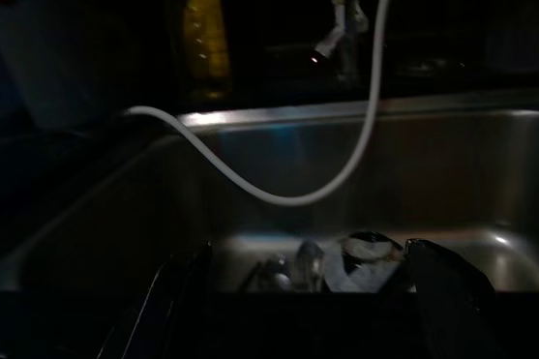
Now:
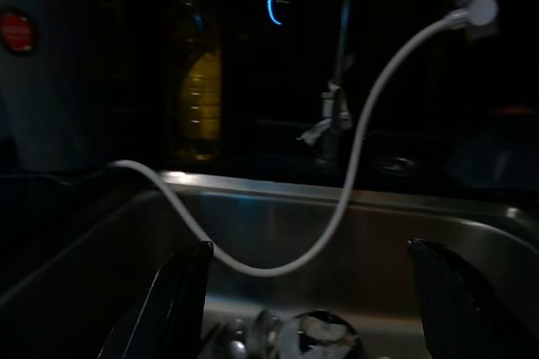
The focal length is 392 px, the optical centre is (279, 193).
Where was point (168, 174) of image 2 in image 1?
[186, 117]
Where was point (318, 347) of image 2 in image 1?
[365, 266]
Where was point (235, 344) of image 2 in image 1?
[280, 276]
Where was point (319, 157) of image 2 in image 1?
[339, 72]
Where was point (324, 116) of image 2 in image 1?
[337, 24]
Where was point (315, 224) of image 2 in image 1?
[345, 144]
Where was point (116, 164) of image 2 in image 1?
[131, 111]
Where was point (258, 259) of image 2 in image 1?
[292, 188]
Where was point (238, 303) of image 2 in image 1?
[278, 238]
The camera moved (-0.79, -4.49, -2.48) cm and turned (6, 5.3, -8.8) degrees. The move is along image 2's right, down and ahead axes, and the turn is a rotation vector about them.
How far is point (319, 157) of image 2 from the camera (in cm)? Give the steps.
In image 1: (339, 72)
Lens distortion: small
Corrected for the turn = (339, 72) rotated by (-6, -5.3, 8.8) degrees = (315, 124)
Parallax in y = 124 - 157 = -33 px
Pixels from centre = 124 - 193 = -69 px
Depth = (focal length * move down - pixels from centre * move ahead) / parallax = (392 * (-4.49) - (-69) * (-2.48)) / (-33) = (-1760.08 - 171.12) / (-33) = -1931.2 / (-33) = 58.5 cm
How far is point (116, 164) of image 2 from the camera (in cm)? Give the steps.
In image 1: (131, 111)
Lens distortion: small
Corrected for the turn = (131, 111) rotated by (-6, -5.3, 8.8) degrees = (103, 126)
Parallax in y = 126 - 164 = -38 px
Pixels from centre = 126 - 193 = -67 px
Depth = (focal length * move down - pixels from centre * move ahead) / parallax = (392 * (-4.49) - (-67) * (-2.48)) / (-38) = (-1760.08 - 166.16) / (-38) = -1926.24 / (-38) = 50.7 cm
